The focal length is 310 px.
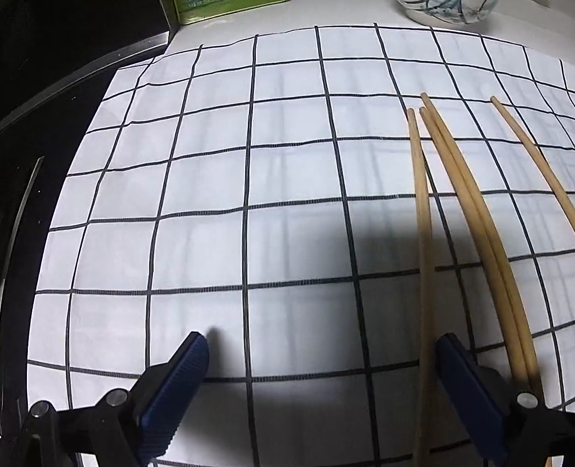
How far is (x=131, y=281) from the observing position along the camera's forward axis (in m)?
0.132

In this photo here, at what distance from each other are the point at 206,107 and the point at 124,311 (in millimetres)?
130

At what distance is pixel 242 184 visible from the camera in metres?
0.150

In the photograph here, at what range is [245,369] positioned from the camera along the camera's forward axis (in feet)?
0.365

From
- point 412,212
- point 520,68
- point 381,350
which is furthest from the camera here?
point 520,68

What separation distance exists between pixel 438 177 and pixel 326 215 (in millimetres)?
63

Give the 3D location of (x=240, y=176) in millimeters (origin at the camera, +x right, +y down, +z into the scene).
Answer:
(-24, -29, 153)

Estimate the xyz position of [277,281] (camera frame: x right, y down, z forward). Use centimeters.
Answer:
(-0.4, 2.0, 12.6)

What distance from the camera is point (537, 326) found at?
10.0 cm

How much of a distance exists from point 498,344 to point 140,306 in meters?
0.161

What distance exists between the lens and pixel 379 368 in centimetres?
10.5

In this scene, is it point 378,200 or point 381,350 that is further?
point 378,200

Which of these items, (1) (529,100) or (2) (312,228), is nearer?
(2) (312,228)

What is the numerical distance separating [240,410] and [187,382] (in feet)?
0.090

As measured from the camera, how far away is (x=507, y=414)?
0.053 meters

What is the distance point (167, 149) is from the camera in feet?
0.550

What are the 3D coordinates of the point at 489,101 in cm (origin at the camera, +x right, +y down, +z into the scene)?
(13.8, -9.7, 16.5)

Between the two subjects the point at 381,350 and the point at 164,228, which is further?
the point at 164,228

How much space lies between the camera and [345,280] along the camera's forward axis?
0.404ft

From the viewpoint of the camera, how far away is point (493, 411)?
5.6cm

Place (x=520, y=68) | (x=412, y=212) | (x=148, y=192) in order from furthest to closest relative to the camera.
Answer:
(x=520, y=68) → (x=148, y=192) → (x=412, y=212)

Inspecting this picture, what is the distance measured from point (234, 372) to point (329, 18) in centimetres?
30.1

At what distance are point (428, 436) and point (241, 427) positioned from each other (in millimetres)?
74
